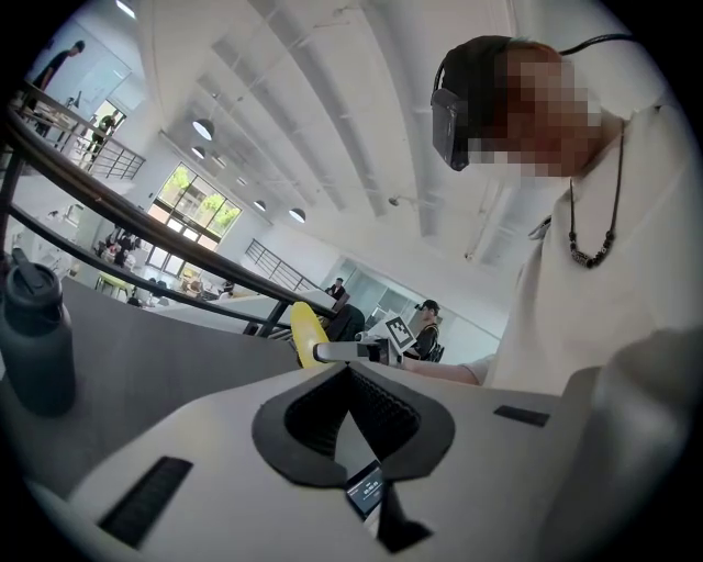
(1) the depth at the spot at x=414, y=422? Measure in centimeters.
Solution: 5.1 centimeters
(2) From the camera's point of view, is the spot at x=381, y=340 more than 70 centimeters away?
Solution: No
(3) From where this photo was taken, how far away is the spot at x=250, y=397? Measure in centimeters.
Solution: 5.8 centimeters
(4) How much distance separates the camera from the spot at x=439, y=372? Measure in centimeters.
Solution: 29.3 centimeters
